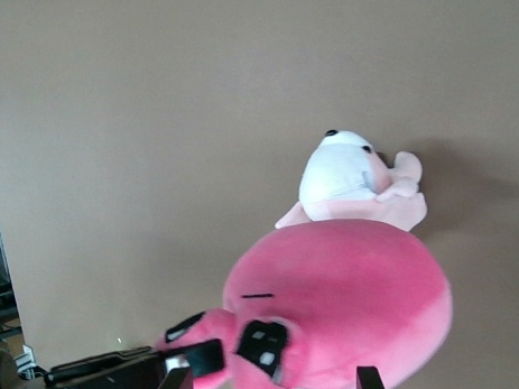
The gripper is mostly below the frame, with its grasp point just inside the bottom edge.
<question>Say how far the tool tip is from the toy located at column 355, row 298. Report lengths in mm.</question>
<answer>77 mm</answer>
